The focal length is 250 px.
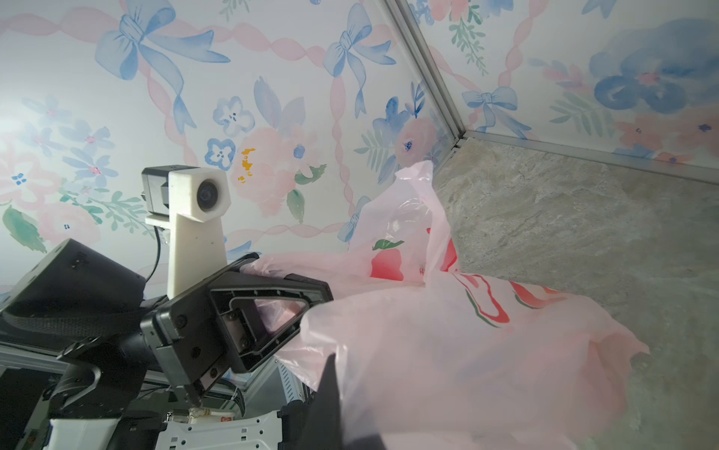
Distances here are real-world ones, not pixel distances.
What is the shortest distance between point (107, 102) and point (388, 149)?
0.59 metres

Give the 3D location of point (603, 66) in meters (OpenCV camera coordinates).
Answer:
(0.402, -0.228, 0.388)

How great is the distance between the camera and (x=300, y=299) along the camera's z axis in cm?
16.4

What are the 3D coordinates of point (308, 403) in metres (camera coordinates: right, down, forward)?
(-0.085, 0.405, 0.614)

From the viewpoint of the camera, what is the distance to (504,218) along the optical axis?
0.54 m

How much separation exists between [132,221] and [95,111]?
185 mm

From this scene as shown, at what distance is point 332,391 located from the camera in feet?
0.24

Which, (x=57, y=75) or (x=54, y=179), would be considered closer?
(x=57, y=75)

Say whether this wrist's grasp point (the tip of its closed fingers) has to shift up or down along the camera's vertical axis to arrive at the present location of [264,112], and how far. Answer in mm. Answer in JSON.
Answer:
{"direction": "up", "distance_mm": 268}

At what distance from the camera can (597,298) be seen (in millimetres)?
384

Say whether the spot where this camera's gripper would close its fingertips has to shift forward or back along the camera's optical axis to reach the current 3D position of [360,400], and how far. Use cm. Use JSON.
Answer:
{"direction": "back", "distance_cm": 2.3}

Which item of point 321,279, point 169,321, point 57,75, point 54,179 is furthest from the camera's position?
point 54,179

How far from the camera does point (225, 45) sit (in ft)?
1.48

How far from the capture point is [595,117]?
0.45 m

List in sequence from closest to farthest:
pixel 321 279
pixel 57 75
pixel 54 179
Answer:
pixel 321 279 < pixel 57 75 < pixel 54 179

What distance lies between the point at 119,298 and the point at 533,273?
57.4cm

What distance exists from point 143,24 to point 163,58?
1.77 inches

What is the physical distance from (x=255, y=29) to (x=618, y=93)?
0.62 metres

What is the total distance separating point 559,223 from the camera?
1.522ft

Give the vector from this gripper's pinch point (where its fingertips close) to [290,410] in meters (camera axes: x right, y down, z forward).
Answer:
(-0.105, 0.285, 0.396)

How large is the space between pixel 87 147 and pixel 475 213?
0.76 meters

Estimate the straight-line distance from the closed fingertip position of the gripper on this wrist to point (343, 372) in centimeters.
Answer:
1.5

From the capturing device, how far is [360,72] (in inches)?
23.17

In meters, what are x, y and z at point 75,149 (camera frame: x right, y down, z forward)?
(-0.441, -0.117, 0.413)

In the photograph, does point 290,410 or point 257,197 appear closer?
point 290,410

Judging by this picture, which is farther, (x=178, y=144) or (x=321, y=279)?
(x=178, y=144)

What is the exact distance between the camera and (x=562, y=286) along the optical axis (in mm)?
417
